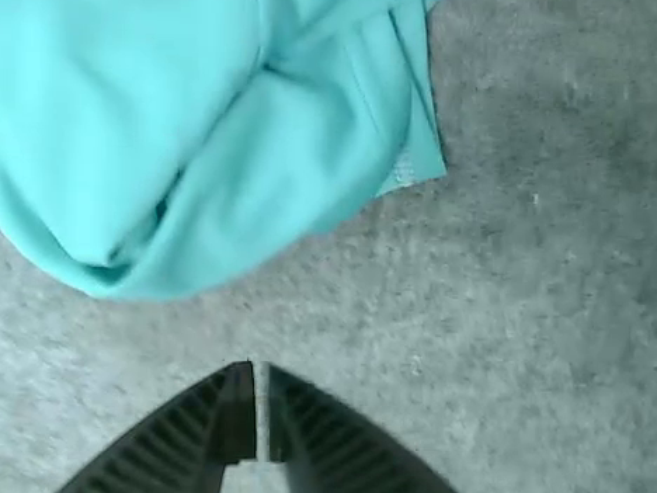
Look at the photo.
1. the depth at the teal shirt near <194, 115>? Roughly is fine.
Maybe 20 cm.
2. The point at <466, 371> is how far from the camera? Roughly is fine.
About 25 cm.
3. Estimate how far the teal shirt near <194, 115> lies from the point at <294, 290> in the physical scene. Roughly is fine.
8 cm
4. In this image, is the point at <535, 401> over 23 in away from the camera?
No.
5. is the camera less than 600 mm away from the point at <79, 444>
Yes.
